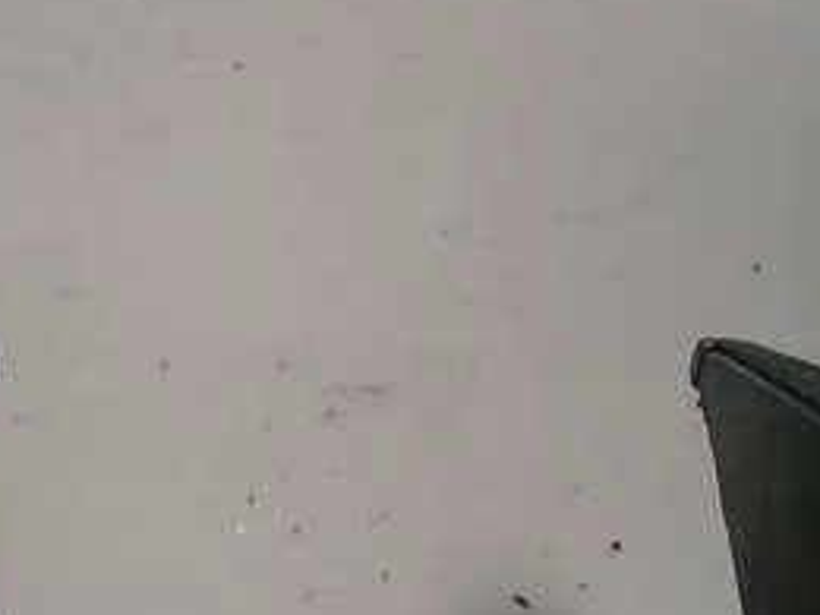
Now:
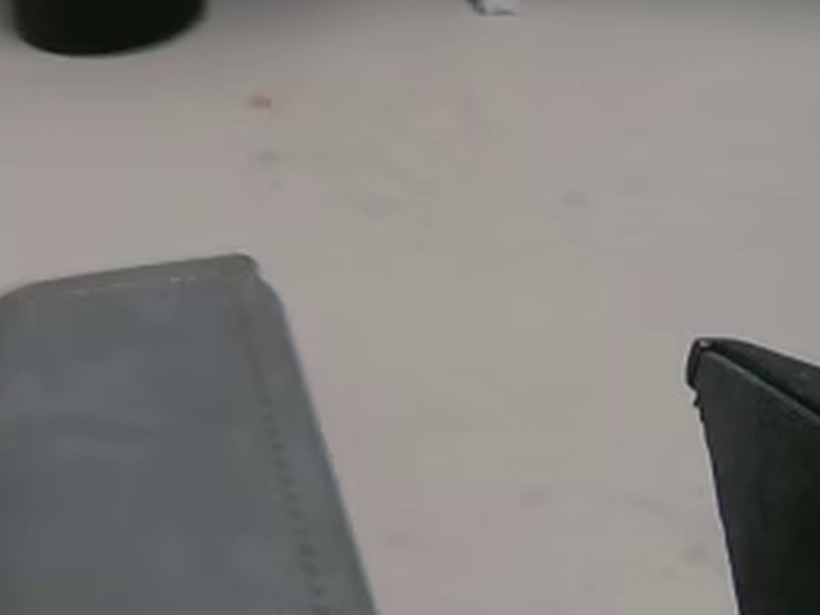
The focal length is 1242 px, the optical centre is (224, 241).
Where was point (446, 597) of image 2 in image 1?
[66, 484]
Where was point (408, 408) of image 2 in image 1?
[44, 287]
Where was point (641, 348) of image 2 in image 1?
[296, 214]
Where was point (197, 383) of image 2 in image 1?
out of view
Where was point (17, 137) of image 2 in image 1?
out of view
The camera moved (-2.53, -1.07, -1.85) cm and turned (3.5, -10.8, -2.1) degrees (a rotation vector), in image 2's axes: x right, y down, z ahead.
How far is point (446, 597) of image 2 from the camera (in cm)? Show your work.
Match in image 1: (66, 484)
Lens distortion: small
With the camera's turn undone = (66, 484) rotated by (-3.5, 10.8, 2.1) degrees = (290, 560)
Parallax in x = 290 - 446 = -156 px
Pixels from centre = 290 - 224 = 66 px
Depth = (focal length * move right - pixels from centre * move ahead) / parallax = (1242 * (-2.53) - 66 * (-1.85)) / (-156) = (-3142.26 - (-122.1)) / (-156) = -3020.16 / (-156) = 19.4 cm
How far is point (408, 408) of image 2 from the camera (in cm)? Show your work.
Match in image 1: (44, 287)
Lens distortion: small
With the camera's turn undone = (44, 287) rotated by (-3.5, 10.8, 2.1) degrees = (276, 360)
Parallax in x = 276 - 408 = -132 px
Pixels from centre = 276 - 224 = 52 px
Depth = (focal length * move right - pixels from centre * move ahead) / parallax = (1242 * (-2.53) - 52 * (-1.85)) / (-132) = (-3142.26 - (-96.2)) / (-132) = -3046.06 / (-132) = 23.1 cm
